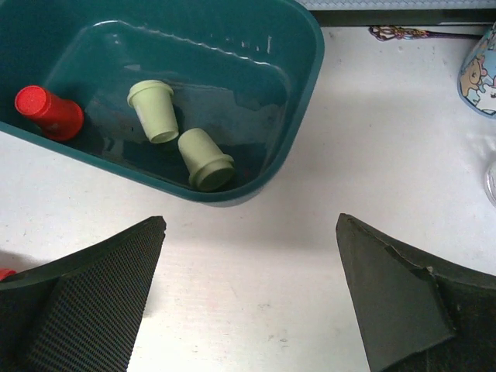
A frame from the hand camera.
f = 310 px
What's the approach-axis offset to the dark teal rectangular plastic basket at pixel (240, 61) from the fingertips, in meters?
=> For the fingertips to be even with the dark teal rectangular plastic basket at pixel (240, 61), the arm must advance 0.181 meters.
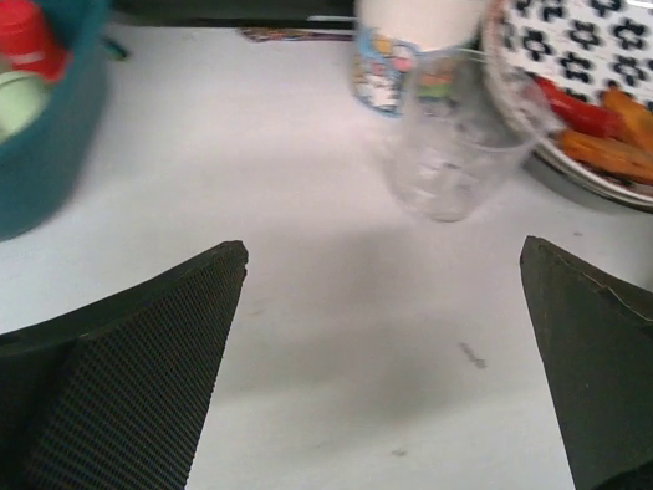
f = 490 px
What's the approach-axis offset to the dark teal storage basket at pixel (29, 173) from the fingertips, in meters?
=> For the fingertips to be even with the dark teal storage basket at pixel (29, 173), the arm must advance 0.055 meters.
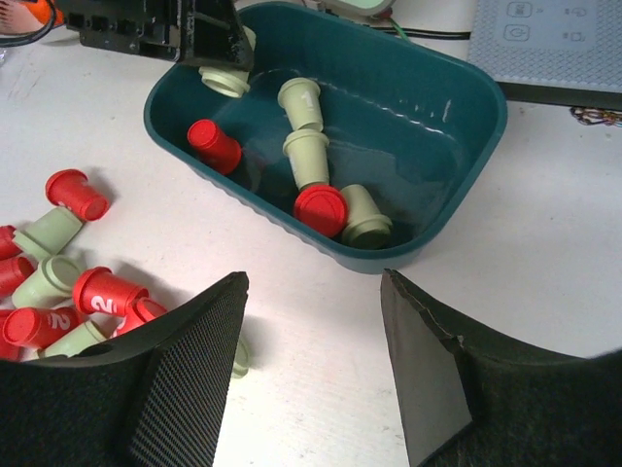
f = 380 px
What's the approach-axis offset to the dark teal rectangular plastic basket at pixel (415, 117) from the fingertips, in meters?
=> For the fingertips to be even with the dark teal rectangular plastic basket at pixel (415, 117), the arm must advance 0.194 meters.
